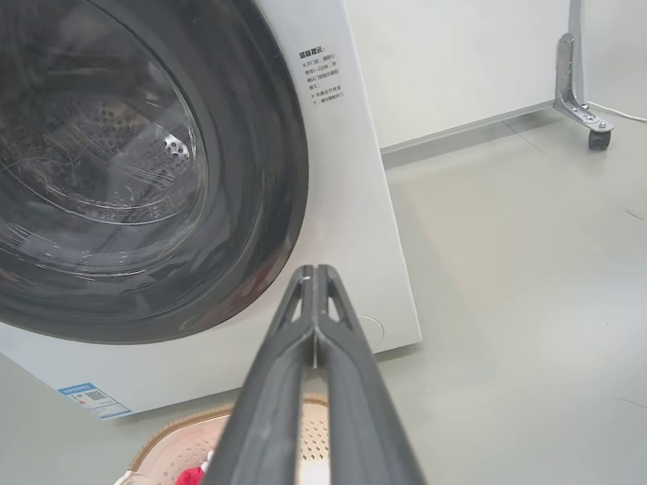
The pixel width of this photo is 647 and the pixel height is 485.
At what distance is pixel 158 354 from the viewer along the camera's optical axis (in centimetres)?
55.0

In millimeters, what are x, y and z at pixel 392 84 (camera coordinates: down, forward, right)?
(-411, 956, 178)

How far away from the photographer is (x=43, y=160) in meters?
0.421

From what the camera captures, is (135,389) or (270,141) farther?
(135,389)

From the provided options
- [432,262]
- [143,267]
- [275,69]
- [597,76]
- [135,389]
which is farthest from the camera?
[597,76]

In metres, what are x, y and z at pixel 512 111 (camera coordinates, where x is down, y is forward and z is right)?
(-0.362, 0.999, 0.523)

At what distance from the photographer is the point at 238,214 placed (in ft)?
1.314

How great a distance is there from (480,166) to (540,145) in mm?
174

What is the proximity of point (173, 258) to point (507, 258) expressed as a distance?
2.036ft

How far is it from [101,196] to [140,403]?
15.36 inches

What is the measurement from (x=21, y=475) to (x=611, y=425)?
1.009 meters

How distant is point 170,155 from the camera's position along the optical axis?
16.25 inches

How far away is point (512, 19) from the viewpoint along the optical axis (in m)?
0.866

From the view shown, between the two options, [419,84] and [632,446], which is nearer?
[632,446]

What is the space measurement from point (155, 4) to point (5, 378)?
3.643 feet

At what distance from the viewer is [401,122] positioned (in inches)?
40.01

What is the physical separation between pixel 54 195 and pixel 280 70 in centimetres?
33.5

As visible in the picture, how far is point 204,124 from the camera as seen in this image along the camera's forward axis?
0.358 m

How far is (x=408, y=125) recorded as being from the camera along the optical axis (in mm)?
1021

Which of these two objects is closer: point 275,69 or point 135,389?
point 275,69

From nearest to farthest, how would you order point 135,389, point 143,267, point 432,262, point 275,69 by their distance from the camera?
point 275,69 < point 143,267 < point 135,389 < point 432,262

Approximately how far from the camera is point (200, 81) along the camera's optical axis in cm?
33.0

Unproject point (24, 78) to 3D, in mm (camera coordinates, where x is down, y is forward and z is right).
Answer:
(-168, 367, -306)
